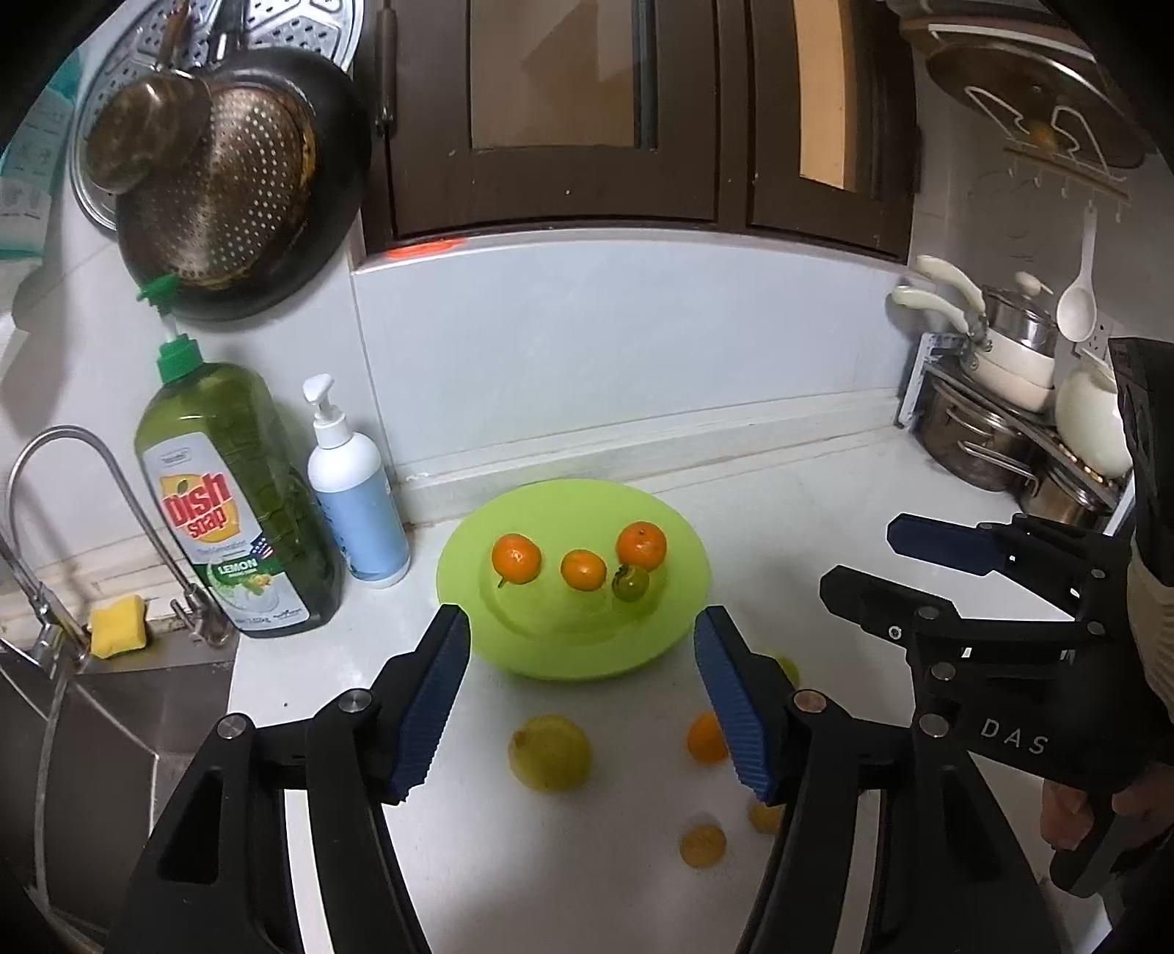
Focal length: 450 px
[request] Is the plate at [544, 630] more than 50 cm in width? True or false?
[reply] False.
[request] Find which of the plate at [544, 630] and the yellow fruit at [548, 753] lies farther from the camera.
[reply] The plate.
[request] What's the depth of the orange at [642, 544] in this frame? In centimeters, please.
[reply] Approx. 35.8 cm.
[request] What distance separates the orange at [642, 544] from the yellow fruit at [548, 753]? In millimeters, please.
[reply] Approx. 187 mm.
